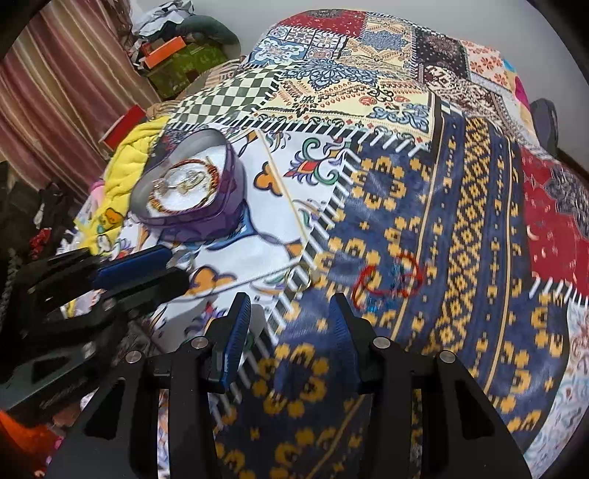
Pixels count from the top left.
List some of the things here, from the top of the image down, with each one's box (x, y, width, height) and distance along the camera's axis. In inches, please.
green box: [147, 43, 80, 56]; 43.3 in
red box: [100, 105, 46, 46]; 32.3 in
yellow cloth: [77, 116, 92, 139]; 15.4 in
purple heart-shaped tin: [130, 128, 116, 114]; 5.6 in
beaded bracelet: [148, 157, 72, 57]; 6.4 in
red string bracelet: [352, 253, 71, 57]; 5.0 in
gold ring: [285, 263, 28, 30]; 5.2 in

